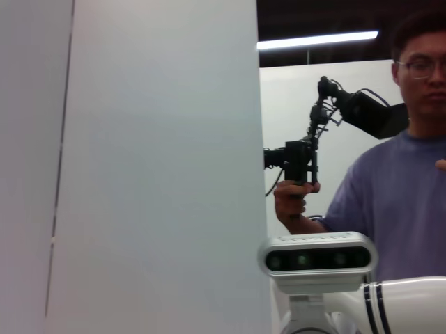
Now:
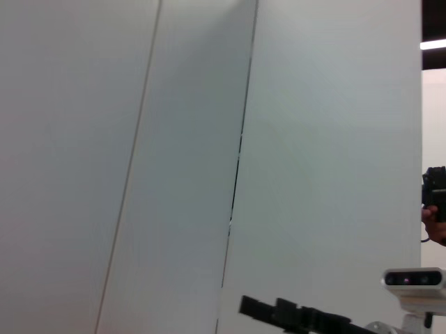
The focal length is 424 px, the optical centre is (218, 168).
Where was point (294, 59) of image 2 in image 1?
[124, 39]
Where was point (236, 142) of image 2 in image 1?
[56, 138]
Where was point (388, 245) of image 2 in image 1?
[237, 246]
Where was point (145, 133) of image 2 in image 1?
out of view
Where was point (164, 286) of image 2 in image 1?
out of view
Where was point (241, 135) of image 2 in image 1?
[62, 129]
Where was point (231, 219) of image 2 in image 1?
[53, 235]
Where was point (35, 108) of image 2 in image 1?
out of view
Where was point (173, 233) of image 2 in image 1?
out of view
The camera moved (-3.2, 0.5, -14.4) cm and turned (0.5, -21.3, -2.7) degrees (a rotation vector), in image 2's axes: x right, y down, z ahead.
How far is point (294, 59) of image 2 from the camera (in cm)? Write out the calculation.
In image 1: (124, 39)
Lens distortion: small
Without the rotation = (124, 39) rotated by (-0.5, 21.3, 2.7) degrees = (290, 44)
Parallax in y = 44 - 59 = -15 px
Pixels from centre = 44 - 168 = -124 px
Depth = (focal length · move down - pixels from centre · move ahead) / parallax = (424 · 0.5 - (-124) · (-14.4)) / (-15) = (212 - 1785.6) / (-15) = -1573.6 / (-15) = 104.9 cm
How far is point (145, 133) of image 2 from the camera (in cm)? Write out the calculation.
In image 1: out of view, so can't triangulate
Depth by eye ≈ 67.0 cm
